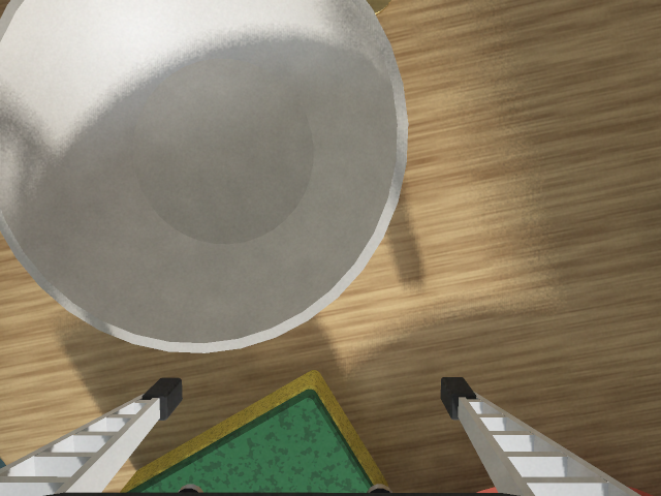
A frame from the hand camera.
The depth of the bowl seen at [197, 160] is 17.0 cm.
The estimated depth of the surface at [260, 104] from the camera is 16.7 cm.
From the bowl seen at [197, 160] to the surface at [18, 379] it is 11.4 cm.
From where the picture was taken, the surface at [397, 307] is about 17.6 cm away.
